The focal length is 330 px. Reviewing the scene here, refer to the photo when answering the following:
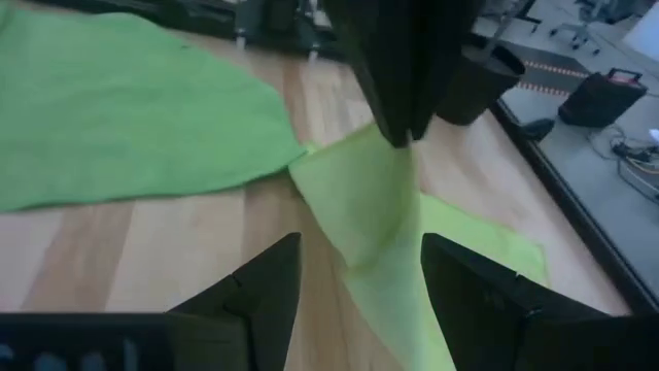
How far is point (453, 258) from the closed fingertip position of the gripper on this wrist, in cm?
3.2

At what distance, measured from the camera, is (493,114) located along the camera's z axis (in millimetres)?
559

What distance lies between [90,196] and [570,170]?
8.865ft

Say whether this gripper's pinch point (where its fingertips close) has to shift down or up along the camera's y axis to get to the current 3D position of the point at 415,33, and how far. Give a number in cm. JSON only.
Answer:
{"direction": "up", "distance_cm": 5.7}

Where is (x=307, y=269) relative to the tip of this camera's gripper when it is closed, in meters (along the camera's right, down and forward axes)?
(-0.030, 0.050, 0.171)

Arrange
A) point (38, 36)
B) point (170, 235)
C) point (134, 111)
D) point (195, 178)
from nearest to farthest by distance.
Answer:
point (170, 235), point (195, 178), point (134, 111), point (38, 36)

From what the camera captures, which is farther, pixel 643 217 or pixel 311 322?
pixel 643 217

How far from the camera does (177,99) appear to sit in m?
0.37

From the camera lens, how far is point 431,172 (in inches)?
16.20

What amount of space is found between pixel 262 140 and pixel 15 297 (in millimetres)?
231

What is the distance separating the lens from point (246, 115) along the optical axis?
15.10 inches

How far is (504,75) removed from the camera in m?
0.44

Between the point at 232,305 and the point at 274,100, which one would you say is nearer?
the point at 232,305

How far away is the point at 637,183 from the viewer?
2.36 metres

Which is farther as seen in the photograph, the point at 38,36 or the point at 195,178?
the point at 38,36

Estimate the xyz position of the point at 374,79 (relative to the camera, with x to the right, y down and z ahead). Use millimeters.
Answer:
(11, -26, 82)

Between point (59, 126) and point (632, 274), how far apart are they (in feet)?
1.98

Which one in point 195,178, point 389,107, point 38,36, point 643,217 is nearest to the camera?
point 389,107

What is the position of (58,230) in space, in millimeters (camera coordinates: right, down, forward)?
(-201, 32, 245)

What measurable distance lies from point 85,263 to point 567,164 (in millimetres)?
2758

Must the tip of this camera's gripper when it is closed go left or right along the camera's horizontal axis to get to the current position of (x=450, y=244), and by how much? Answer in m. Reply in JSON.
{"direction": "right", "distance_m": 0.023}

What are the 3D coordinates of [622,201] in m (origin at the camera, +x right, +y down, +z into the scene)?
(1.909, 0.092, 2.167)

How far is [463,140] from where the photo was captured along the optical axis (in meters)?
0.48

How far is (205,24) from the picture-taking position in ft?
1.55

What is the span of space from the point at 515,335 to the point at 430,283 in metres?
0.04

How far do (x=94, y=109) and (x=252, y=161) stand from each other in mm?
164

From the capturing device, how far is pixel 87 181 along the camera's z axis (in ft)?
0.91
